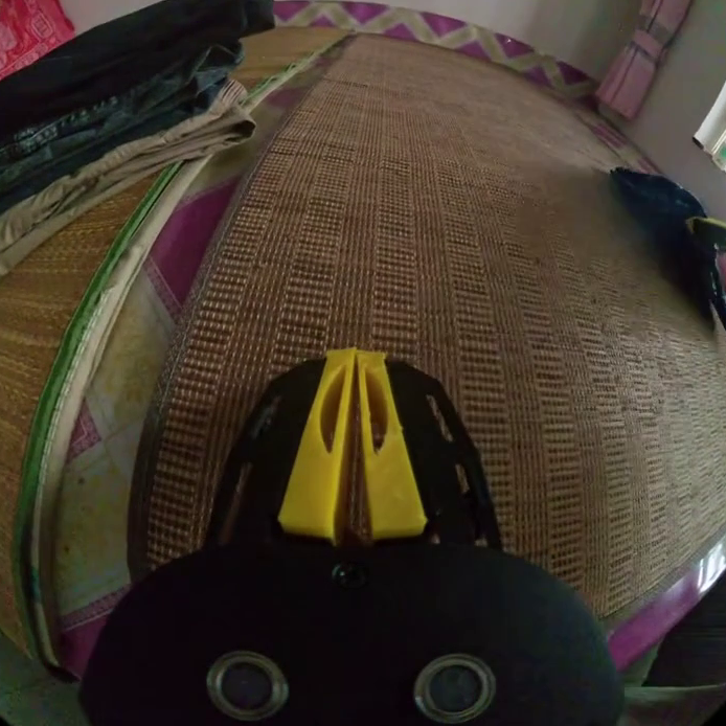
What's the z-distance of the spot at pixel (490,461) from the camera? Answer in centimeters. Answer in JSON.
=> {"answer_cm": 21.5}
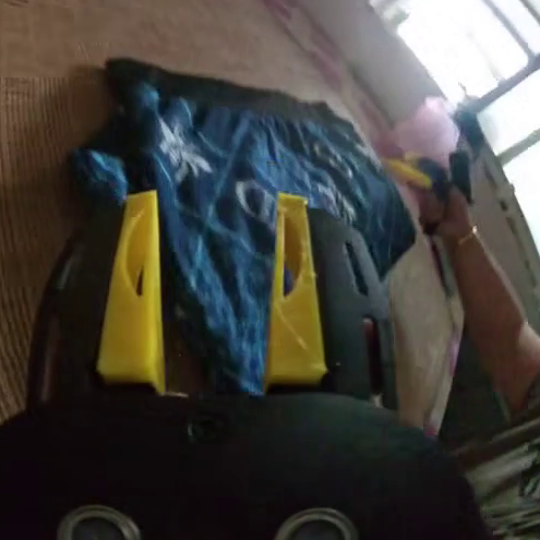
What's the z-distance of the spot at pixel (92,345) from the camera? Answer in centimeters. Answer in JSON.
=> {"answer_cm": 6.7}
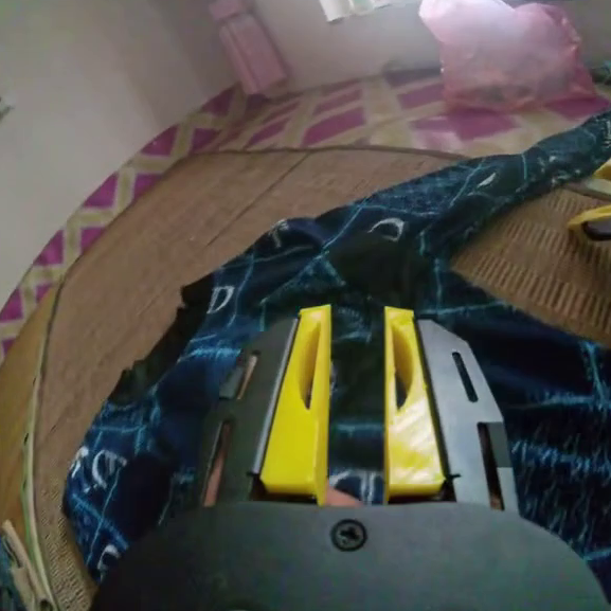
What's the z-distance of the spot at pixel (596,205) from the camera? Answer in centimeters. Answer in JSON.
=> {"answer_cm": 24.4}
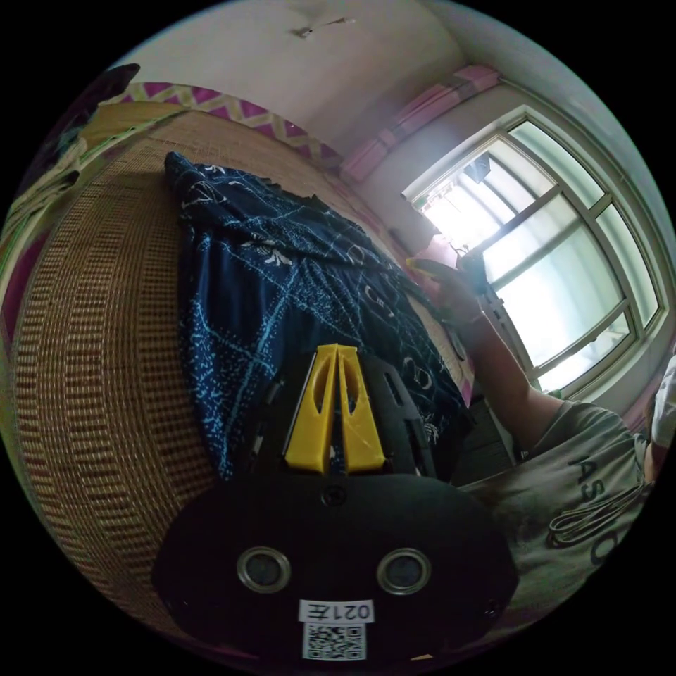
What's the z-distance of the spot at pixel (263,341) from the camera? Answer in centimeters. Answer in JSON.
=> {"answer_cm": 21.1}
